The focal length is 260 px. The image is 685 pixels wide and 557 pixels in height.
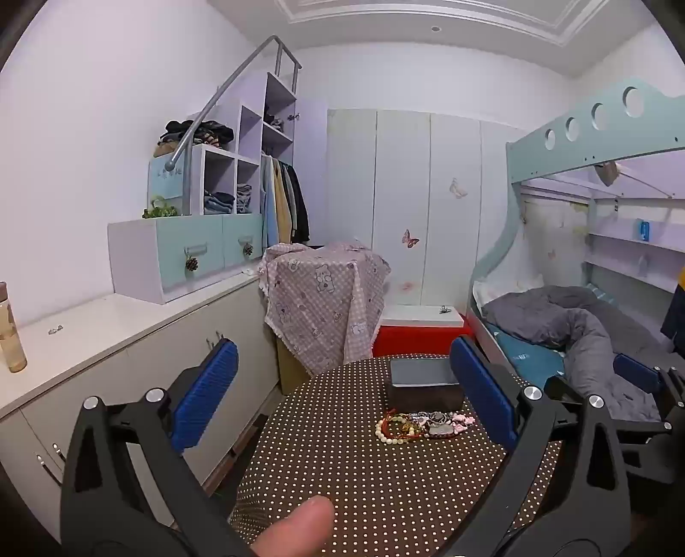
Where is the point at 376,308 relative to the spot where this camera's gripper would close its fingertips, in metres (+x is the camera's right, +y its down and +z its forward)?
(0.199, 0.233, 1.496)

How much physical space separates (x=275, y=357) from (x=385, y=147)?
1579 millimetres

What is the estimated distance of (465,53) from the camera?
1508 mm

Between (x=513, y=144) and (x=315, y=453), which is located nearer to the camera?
(x=315, y=453)

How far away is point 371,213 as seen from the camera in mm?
1877

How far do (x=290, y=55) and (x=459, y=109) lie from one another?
134.3 cm

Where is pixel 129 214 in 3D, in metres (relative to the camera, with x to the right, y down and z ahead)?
(-0.949, -0.223, 0.871)

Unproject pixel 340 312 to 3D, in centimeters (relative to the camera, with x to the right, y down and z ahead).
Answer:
(-1.6, 22.0, 124.0)

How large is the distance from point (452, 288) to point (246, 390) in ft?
5.08

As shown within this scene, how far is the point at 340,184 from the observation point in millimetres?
1870

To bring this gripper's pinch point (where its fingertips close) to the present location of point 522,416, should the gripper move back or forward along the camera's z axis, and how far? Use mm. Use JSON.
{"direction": "back", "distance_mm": 73}

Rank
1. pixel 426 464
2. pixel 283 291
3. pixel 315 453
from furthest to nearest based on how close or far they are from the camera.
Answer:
pixel 283 291 → pixel 315 453 → pixel 426 464

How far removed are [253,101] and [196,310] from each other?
121.8 cm

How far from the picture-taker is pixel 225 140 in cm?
105.1

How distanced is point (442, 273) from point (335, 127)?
1348 millimetres

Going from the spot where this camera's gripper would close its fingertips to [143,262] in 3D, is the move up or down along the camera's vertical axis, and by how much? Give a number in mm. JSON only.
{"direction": "up", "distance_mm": 44}

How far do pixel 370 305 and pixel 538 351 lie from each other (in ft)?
3.34

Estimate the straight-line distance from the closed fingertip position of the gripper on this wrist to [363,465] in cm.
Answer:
30.9

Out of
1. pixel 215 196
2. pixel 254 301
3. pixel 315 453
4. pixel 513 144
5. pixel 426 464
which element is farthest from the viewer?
pixel 513 144

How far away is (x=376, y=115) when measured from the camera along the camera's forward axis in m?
1.74

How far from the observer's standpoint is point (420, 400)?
41.1 cm

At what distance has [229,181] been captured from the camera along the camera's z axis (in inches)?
44.81

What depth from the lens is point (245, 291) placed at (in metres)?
1.10

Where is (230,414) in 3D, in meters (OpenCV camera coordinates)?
(-0.486, 0.643, 0.934)

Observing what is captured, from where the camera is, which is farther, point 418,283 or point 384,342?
point 418,283

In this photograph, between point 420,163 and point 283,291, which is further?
point 420,163

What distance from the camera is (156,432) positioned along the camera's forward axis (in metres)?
0.05
